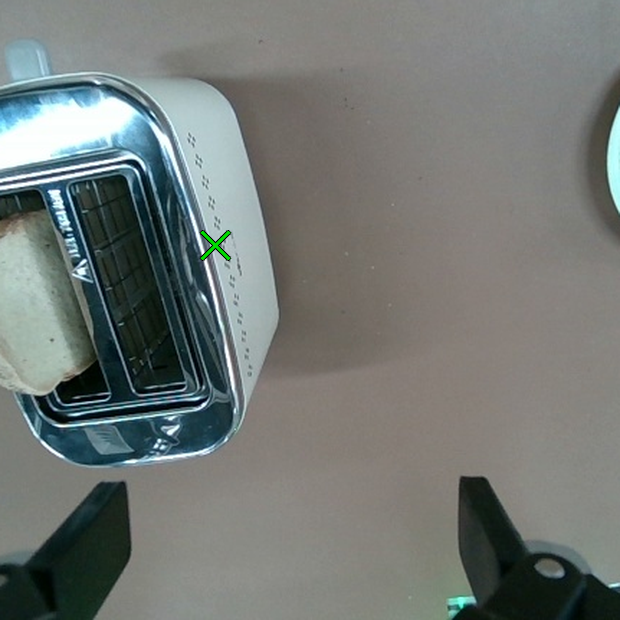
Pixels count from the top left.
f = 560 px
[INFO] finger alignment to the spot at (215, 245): Left by 2.4 inches and up by 2.7 inches.
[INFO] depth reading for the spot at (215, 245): 13.4 inches.
